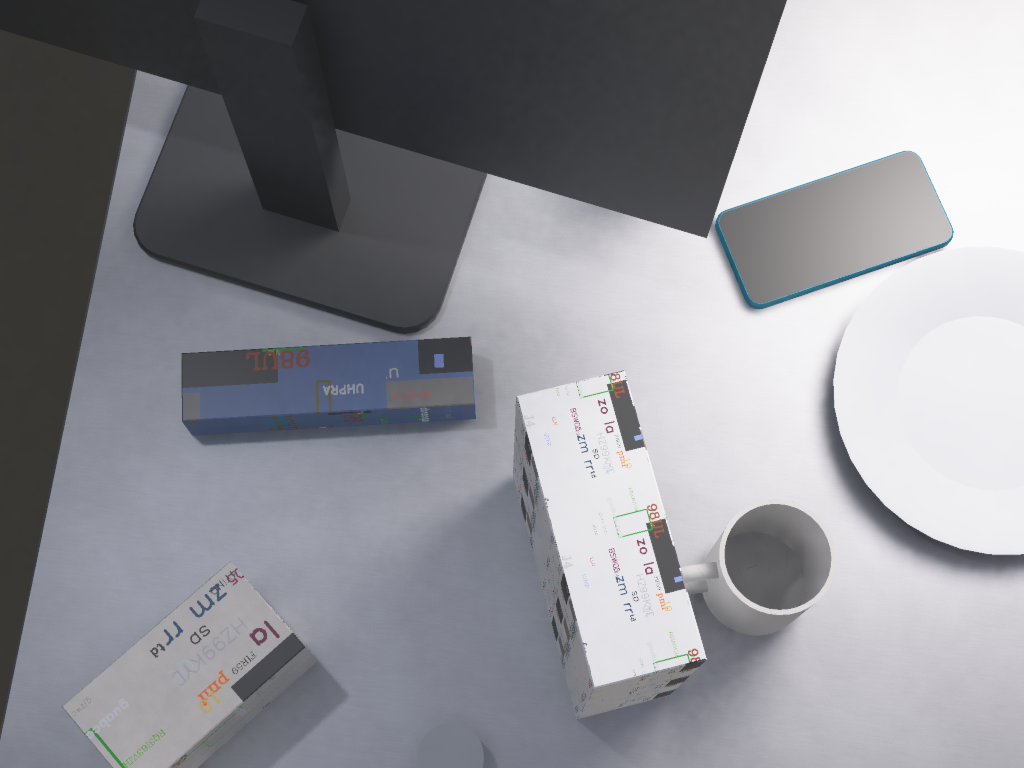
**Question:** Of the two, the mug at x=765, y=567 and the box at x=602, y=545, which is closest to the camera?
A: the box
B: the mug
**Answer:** A: the box

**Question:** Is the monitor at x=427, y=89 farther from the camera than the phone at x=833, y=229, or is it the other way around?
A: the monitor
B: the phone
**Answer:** B: the phone

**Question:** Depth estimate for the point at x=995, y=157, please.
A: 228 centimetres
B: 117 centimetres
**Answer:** B: 117 centimetres

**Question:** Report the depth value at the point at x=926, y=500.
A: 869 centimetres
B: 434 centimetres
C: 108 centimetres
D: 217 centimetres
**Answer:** C: 108 centimetres

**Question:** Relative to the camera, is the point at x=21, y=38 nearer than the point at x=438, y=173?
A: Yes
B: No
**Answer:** B: No

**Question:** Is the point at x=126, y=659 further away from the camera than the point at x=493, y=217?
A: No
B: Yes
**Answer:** A: No

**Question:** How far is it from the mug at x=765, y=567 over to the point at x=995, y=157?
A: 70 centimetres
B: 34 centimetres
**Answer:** B: 34 centimetres

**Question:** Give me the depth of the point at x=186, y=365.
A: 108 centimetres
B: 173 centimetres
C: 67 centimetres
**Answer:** A: 108 centimetres

